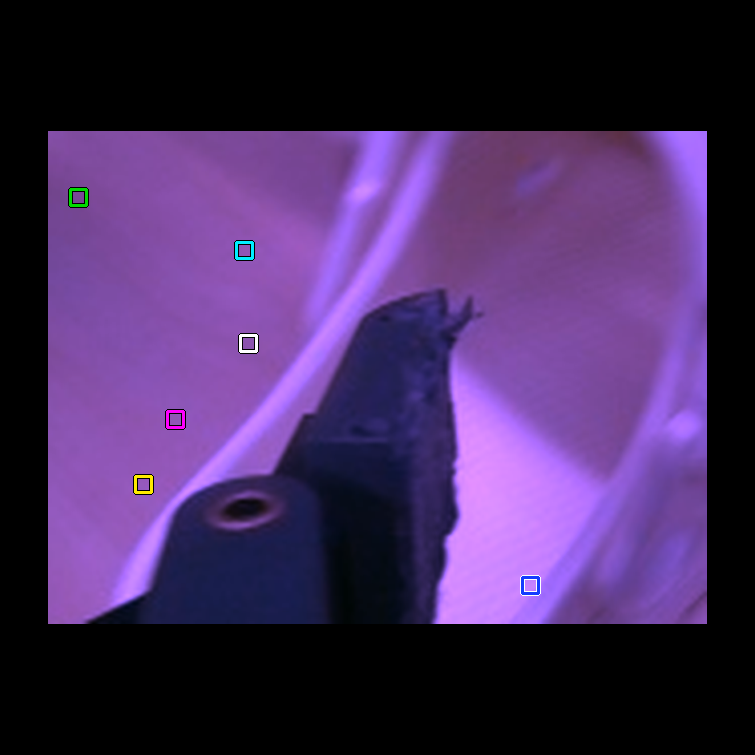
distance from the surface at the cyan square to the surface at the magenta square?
It comes to 6.0 cm.
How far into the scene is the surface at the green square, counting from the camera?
32.2 cm, roughly.
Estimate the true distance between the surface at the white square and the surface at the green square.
Approximately 9.8 cm.
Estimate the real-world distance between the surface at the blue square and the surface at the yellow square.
About 11.0 cm apart.
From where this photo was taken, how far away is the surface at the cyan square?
The surface at the cyan square sits about 28.9 cm away.
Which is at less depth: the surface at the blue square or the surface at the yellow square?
Looks like the surface at the blue square.
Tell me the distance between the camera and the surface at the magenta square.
Depth: 26.3 cm.
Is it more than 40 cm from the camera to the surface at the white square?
Nope
